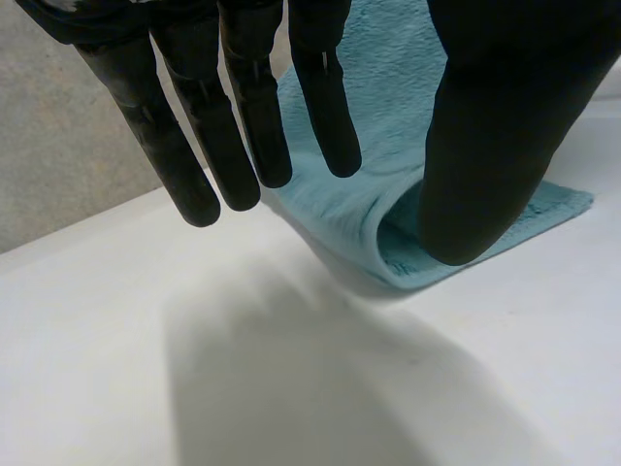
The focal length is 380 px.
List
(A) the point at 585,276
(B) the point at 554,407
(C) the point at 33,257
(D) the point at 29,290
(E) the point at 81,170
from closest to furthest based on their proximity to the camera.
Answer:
(B) the point at 554,407
(A) the point at 585,276
(D) the point at 29,290
(C) the point at 33,257
(E) the point at 81,170

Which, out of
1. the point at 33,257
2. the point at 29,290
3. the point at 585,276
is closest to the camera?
the point at 585,276

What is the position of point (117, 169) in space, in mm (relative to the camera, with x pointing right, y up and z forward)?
(-299, 103, 585)

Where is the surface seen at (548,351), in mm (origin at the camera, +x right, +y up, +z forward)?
(110, -54, 175)

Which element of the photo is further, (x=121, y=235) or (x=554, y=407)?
(x=121, y=235)

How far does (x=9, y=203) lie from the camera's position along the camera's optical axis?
1.782 ft

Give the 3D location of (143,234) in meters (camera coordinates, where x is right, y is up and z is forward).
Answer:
(-0.185, 0.002, 0.417)

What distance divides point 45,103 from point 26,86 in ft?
0.09

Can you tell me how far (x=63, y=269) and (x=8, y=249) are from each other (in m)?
0.25

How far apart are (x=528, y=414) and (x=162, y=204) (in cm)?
47.4

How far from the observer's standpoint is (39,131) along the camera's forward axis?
0.53 m

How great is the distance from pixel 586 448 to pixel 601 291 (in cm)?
9.3

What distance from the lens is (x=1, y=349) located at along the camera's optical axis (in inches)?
11.14

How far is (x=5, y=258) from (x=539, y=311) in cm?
62.1

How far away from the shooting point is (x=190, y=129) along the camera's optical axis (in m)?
0.61

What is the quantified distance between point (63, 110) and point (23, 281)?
10.58 inches

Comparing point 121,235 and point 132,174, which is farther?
point 132,174

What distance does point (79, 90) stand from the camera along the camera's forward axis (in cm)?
53.8

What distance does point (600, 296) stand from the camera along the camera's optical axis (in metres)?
0.20

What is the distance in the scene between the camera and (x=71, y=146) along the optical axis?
0.55 metres

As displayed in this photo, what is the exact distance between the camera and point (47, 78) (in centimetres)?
52.0

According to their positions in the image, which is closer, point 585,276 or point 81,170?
point 585,276

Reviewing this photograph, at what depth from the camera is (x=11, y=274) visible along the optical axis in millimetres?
435
